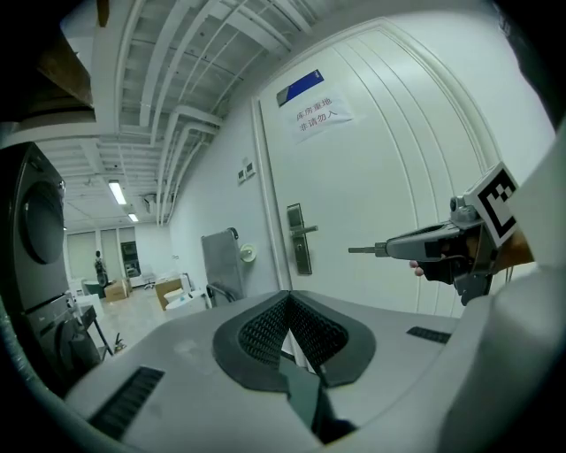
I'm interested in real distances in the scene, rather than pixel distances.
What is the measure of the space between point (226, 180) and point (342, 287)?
1.139 m

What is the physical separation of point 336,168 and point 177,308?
8.362 ft

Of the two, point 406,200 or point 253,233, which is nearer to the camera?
point 406,200

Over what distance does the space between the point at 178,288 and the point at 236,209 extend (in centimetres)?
276.4

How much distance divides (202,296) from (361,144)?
8.553 feet

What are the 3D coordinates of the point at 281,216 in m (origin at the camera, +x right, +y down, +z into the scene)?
(-0.021, -0.047, 0.673)

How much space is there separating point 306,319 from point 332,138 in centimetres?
61.6

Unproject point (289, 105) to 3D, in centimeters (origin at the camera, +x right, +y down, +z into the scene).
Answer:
(2.1, -64.9, 57.8)

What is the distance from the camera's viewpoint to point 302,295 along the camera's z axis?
0.094m

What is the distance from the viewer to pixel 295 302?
9.3 centimetres

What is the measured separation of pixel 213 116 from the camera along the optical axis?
1.007m

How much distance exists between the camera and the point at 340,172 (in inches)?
19.09

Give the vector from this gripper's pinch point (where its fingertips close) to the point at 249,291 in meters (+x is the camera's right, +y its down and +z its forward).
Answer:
(-0.295, 0.474, 0.877)

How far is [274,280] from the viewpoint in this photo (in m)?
0.791

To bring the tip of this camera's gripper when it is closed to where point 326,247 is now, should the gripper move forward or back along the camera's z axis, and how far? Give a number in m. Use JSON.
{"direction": "forward", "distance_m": 0.435}

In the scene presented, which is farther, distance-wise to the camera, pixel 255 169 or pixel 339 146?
pixel 255 169

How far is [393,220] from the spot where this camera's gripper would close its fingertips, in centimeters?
46.3

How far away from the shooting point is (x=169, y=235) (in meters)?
3.718

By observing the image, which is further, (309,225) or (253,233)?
(253,233)

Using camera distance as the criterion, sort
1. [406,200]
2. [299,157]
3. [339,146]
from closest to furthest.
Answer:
[406,200]
[339,146]
[299,157]

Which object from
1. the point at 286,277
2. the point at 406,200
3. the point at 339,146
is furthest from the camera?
the point at 286,277

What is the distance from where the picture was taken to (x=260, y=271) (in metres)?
0.873

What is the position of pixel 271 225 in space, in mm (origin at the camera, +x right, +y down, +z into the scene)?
(-77, -3, 741)

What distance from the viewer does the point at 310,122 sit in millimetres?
525

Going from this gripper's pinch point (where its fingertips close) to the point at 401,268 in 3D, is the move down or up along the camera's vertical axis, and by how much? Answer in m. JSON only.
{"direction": "down", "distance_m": 0.100}

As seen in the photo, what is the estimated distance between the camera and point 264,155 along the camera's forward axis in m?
0.734

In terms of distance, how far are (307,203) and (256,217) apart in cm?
38.9
